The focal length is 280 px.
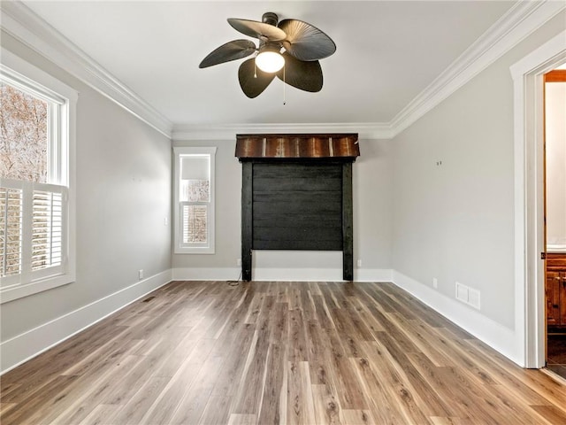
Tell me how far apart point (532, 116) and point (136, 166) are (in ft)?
14.2

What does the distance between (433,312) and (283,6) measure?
3525 mm

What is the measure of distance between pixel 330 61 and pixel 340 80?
43cm

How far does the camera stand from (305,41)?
2084 millimetres

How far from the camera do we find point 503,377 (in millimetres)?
2018

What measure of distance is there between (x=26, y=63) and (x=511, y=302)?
14.5 feet

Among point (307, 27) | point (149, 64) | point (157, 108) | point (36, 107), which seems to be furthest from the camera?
point (157, 108)

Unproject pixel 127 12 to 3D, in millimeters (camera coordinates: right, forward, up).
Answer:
(-1226, 2199, 1575)

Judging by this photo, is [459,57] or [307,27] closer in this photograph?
[307,27]

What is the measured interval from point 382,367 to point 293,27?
261 centimetres

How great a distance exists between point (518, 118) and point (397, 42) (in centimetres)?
120

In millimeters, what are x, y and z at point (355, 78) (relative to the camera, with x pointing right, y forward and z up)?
(835, 3225, 1551)

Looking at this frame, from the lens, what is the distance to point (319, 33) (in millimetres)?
1957

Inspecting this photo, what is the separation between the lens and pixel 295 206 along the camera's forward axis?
499cm

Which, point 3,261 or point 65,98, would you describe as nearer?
point 3,261

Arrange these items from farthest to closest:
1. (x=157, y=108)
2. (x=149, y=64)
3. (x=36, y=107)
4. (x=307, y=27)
(x=157, y=108) > (x=149, y=64) > (x=36, y=107) > (x=307, y=27)

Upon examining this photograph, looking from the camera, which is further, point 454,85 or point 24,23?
point 454,85

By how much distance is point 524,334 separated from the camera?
2.16 meters

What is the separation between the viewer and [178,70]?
10.1 ft

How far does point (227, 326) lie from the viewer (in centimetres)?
293

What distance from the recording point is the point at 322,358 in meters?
2.26

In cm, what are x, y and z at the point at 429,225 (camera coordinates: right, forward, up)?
(192, 365, -17)

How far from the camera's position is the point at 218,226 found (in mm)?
5039
